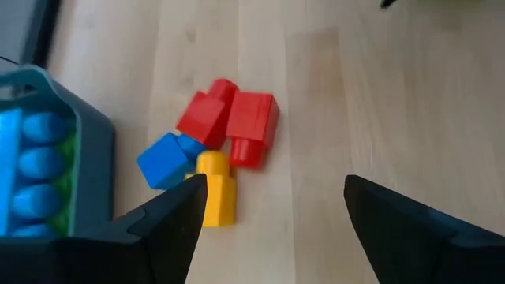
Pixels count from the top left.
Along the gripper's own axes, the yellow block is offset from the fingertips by 0.038 m left, 0.039 m down and 0.067 m forward.
